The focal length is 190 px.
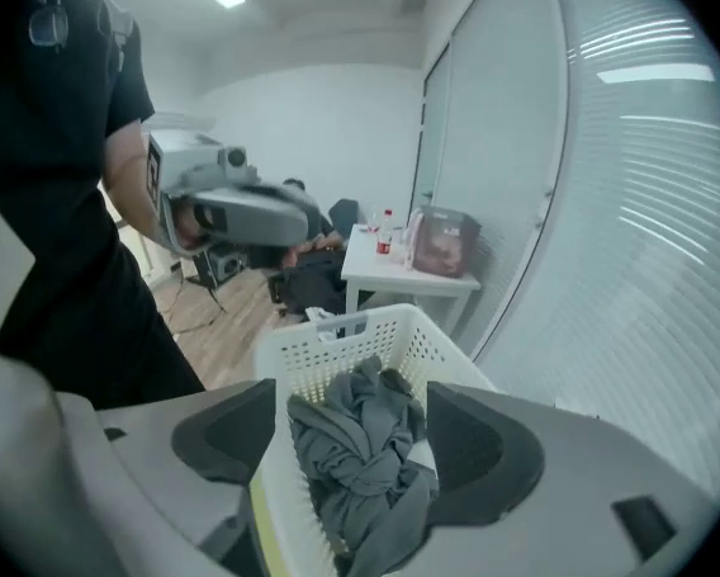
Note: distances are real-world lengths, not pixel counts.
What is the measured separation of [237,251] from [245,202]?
0.264ft

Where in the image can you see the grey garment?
(365,463)

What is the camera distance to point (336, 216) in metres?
2.286

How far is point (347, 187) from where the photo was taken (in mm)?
2214

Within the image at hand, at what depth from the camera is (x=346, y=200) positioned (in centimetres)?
221.3

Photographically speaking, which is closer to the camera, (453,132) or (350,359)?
(350,359)

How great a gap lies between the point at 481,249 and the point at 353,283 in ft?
1.990

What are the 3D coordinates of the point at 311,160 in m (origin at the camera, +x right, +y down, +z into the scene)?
(-0.592, -1.599, 2.077)

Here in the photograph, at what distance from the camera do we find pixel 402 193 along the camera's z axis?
218.1 centimetres

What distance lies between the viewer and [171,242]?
4.63 inches

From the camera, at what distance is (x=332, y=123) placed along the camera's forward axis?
181.9 cm

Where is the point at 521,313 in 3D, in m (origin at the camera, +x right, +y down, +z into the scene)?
(0.547, 0.087, 0.546)

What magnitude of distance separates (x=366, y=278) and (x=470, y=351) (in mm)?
606

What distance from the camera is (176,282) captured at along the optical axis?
1.990 m

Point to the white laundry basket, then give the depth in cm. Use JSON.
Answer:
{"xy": [359, 331], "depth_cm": 30.0}

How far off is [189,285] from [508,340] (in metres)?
3.053

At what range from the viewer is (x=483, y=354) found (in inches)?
29.24

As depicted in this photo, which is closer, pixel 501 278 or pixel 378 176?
pixel 501 278
